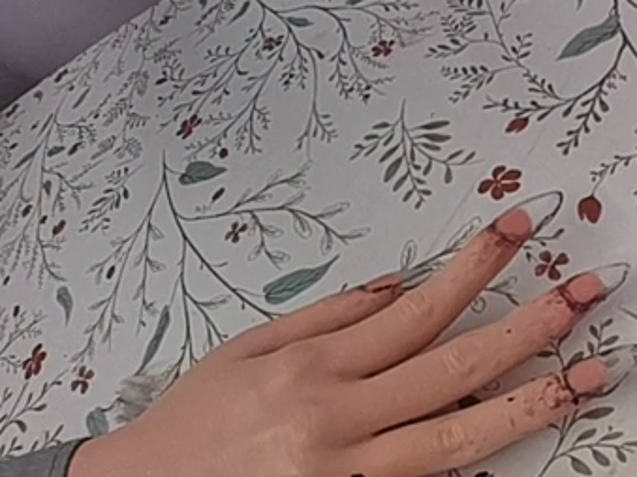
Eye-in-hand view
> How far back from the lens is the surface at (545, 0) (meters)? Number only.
0.295
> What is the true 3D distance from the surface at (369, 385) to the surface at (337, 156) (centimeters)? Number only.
13.7
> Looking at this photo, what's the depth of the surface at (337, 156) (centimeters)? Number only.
29.6
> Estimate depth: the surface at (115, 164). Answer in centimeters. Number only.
39.5
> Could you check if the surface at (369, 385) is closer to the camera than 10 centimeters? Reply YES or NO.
NO
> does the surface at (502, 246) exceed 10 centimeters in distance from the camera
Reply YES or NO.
YES
